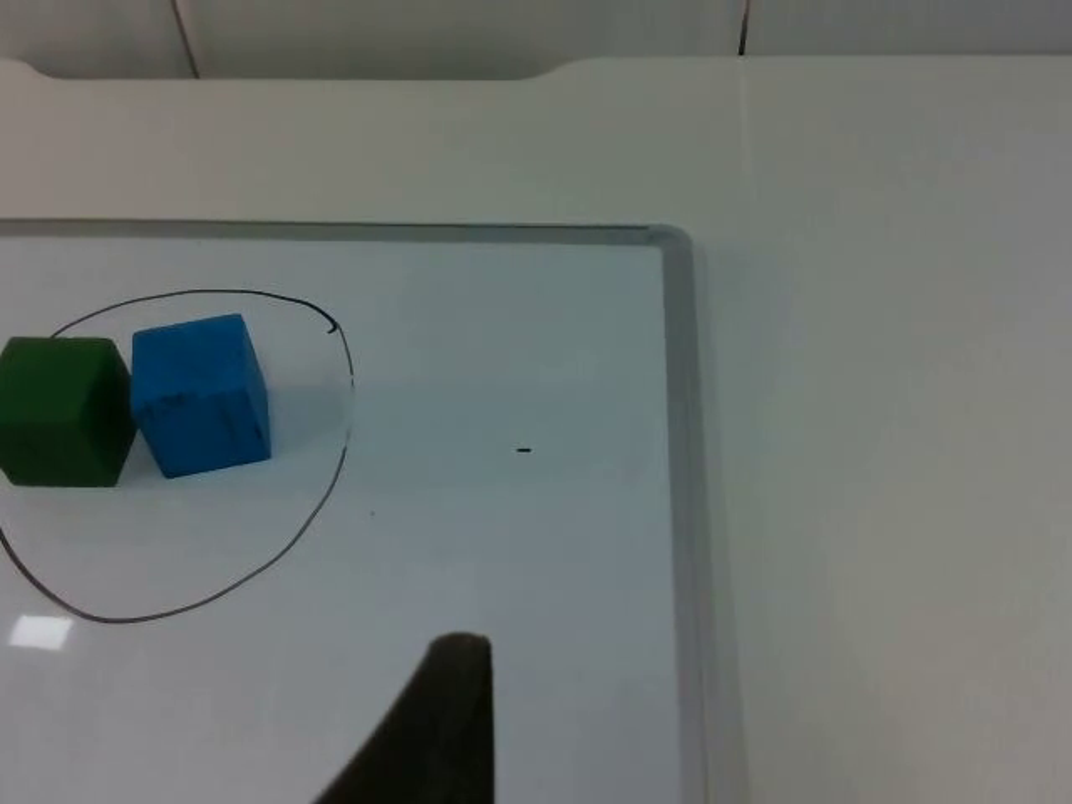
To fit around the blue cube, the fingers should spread 6.0cm.
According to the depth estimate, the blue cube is 44.2cm from the camera.
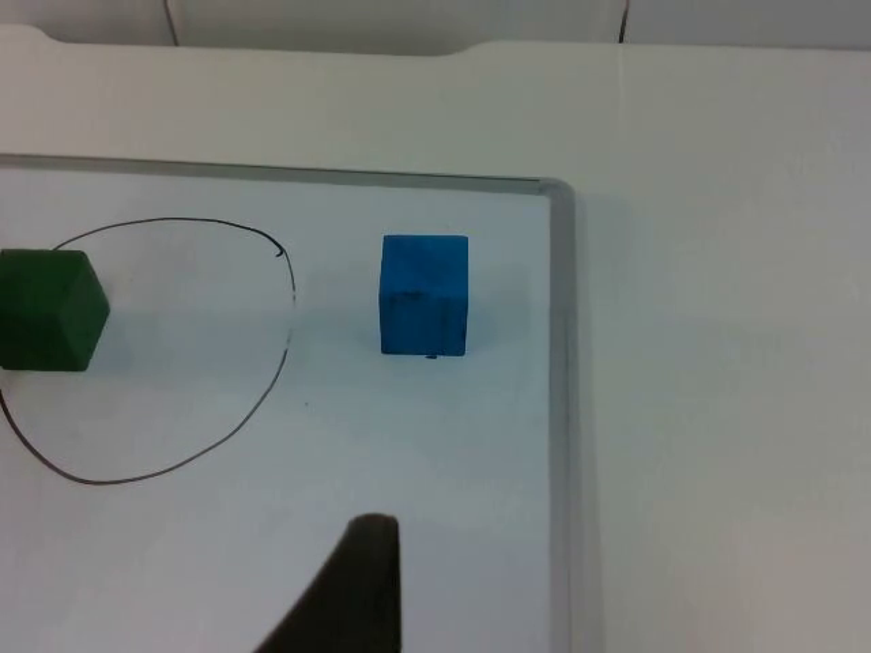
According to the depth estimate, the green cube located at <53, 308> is 44.2cm from the camera.
